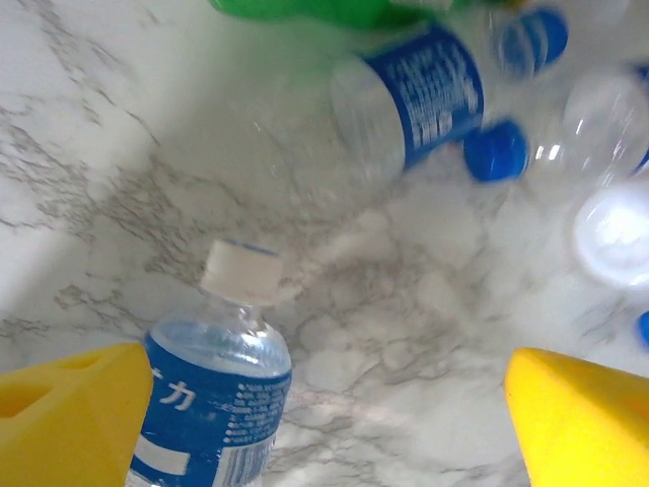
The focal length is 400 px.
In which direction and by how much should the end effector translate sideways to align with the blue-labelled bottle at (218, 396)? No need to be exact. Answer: Close to 4 centimeters to the left.
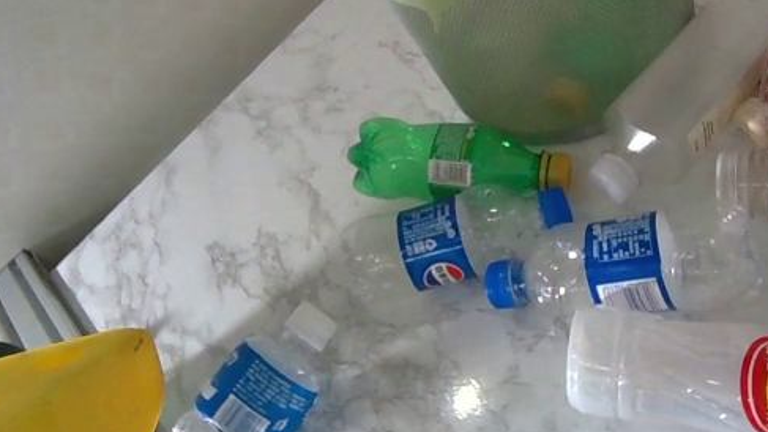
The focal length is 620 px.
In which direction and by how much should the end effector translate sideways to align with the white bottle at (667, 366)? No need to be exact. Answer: Close to 10 centimeters to the right.
